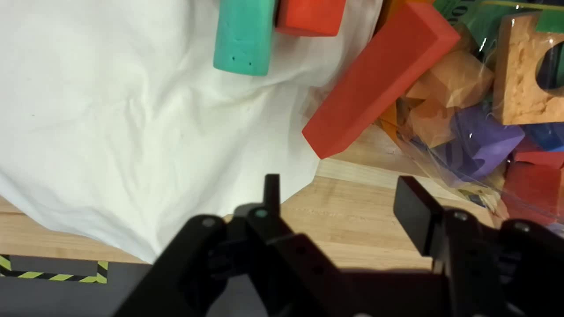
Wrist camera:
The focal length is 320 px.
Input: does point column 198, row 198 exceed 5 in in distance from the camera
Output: Yes
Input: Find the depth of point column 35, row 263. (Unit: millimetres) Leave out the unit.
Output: 1671
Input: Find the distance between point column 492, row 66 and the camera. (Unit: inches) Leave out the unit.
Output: 9.4
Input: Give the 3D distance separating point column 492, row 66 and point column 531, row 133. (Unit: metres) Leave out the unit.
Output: 0.063
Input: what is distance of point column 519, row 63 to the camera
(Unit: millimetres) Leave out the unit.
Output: 218
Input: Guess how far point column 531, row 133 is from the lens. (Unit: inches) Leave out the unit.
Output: 10.0
